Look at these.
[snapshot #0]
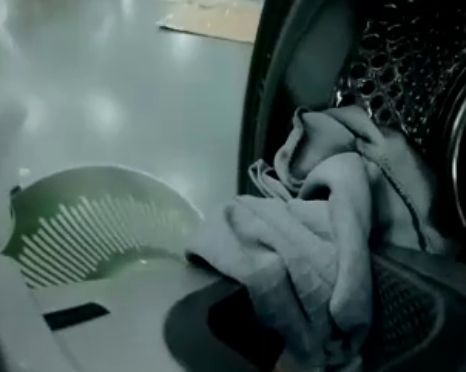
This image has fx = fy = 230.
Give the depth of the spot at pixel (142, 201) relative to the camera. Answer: Approx. 41.8 cm
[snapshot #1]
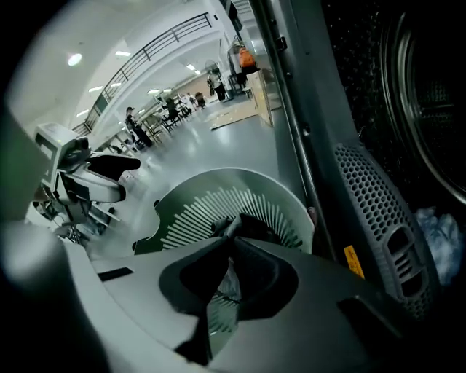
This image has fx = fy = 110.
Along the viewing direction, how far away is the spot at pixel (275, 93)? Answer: Approx. 13.2 cm
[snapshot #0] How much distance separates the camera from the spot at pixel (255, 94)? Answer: Approx. 22.4 cm
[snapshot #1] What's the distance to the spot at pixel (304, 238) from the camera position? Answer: Approx. 13.9 cm
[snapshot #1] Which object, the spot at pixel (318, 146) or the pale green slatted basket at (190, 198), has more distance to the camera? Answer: The pale green slatted basket at (190, 198)
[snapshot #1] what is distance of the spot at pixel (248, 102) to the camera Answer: Approx. 189.3 cm
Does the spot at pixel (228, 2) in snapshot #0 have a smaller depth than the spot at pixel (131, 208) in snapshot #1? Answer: No
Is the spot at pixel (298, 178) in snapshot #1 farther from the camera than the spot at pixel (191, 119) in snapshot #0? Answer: No
